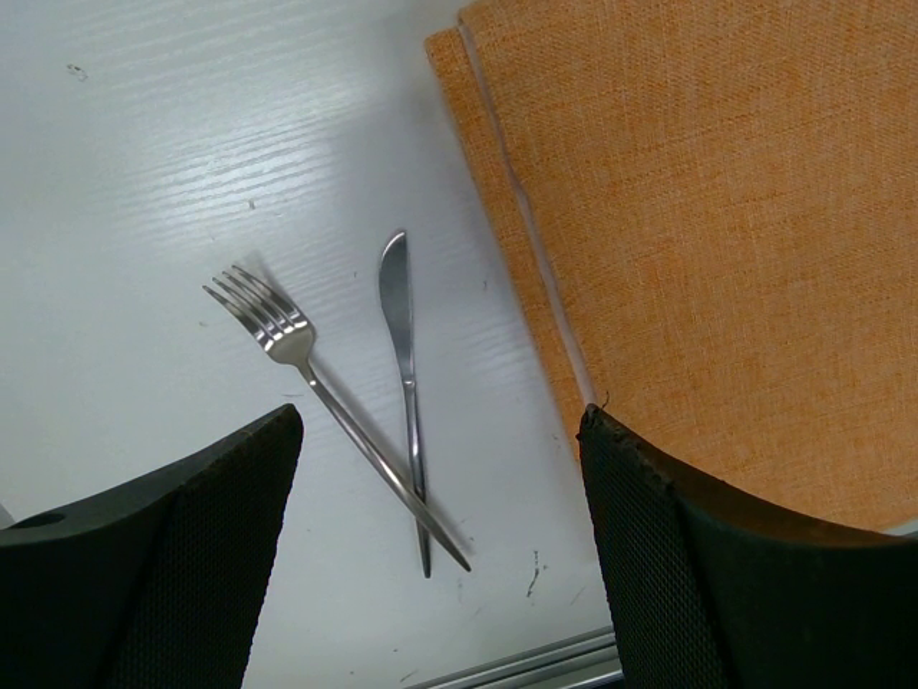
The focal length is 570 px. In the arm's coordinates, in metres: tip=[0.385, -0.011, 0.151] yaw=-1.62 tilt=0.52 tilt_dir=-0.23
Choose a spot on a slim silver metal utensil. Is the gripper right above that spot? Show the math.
Slim silver metal utensil: at (393, 266)
Going straight down, the gripper lands at: (420, 280)
Error right in the picture ≈ -0.012 m
Error up in the picture ≈ 0.008 m
Picture right, in the arm's axes = (cos(yaw), sin(yaw)) = (cos(-1.62), sin(-1.62)) = (-0.049, -0.999)
Picture up, in the arm's axes = (-sin(yaw), cos(yaw)) = (0.999, -0.049)
Move = error right × picture right + error up × picture up = -0.012 × (-0.049, -0.999) + 0.008 × (0.999, -0.049) = (0.009, 0.012) m
New position = tip + move = (0.385, -0.011) + (0.009, 0.012) = (0.394, 0.001) m
Length of the move = √(0.009² + 0.012²) = 0.015 m
Lined up (within 0.02 m)? 0.015 < 0.02, so yes
